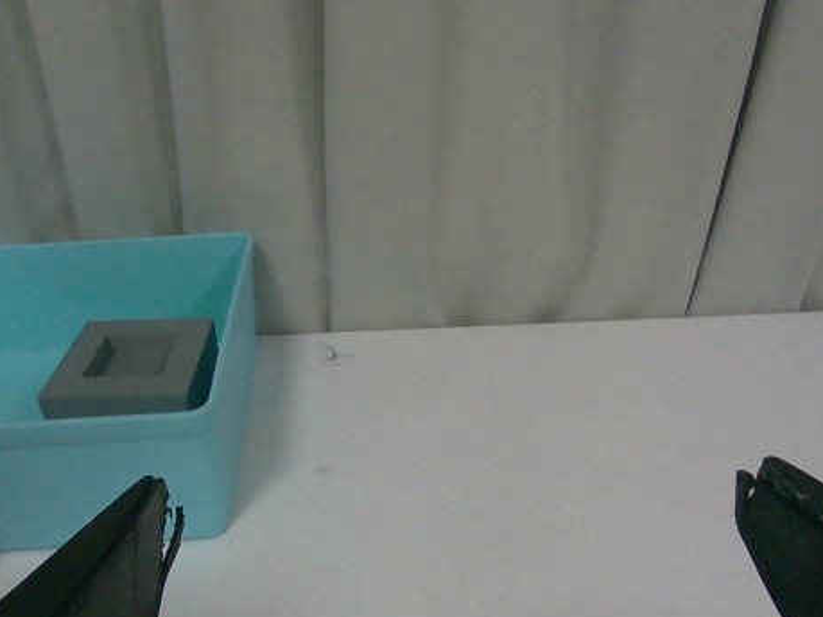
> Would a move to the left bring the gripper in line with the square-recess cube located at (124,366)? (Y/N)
Y
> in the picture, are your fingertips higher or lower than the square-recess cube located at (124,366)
lower
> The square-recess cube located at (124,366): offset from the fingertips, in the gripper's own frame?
left by 17.0 cm, down by 18.8 cm, forward by 31.2 cm
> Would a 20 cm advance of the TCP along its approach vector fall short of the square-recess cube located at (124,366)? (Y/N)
Y
